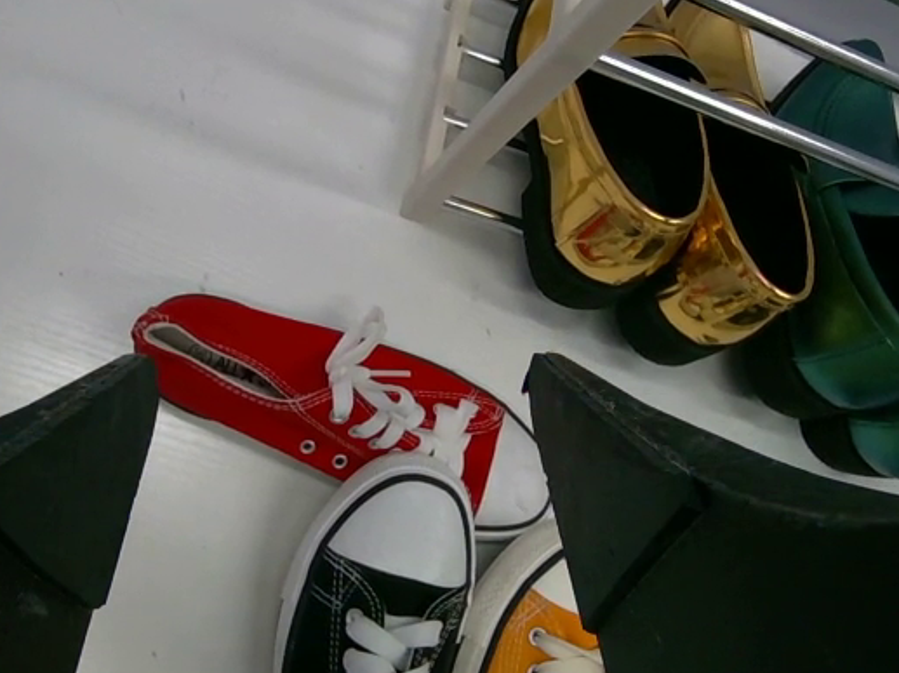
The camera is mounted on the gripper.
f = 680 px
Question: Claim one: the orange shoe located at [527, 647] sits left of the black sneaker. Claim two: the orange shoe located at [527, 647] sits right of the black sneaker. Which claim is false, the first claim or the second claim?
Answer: the first claim

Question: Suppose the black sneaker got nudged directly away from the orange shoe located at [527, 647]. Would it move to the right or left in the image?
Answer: left

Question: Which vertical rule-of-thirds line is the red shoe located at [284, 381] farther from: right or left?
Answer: right

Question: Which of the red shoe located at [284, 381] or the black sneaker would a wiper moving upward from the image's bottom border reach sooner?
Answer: the black sneaker

